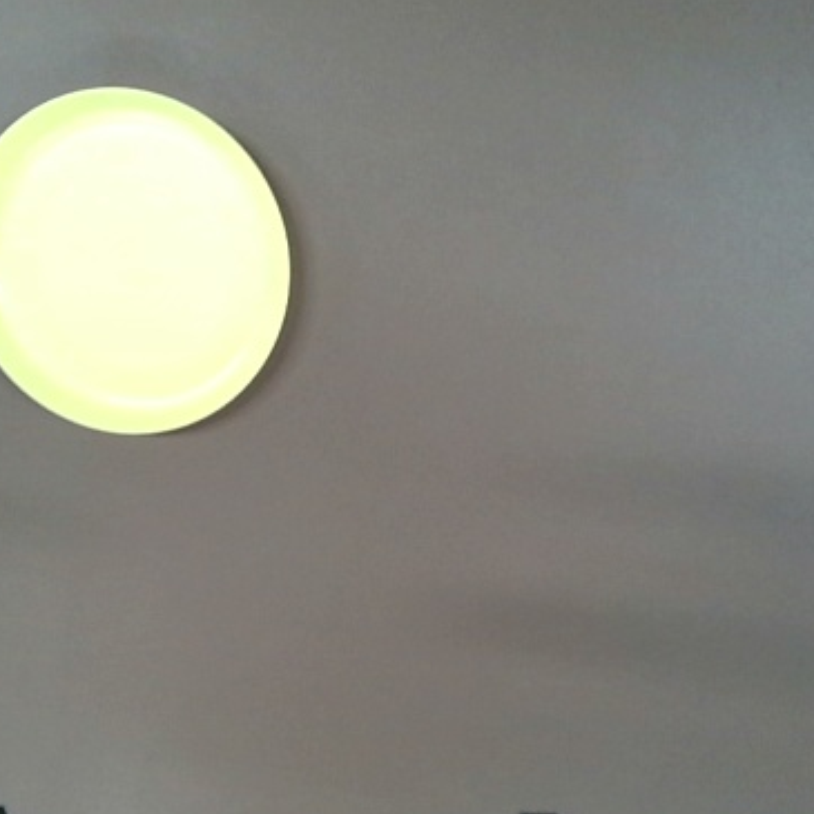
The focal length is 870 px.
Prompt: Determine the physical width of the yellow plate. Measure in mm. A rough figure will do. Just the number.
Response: 185

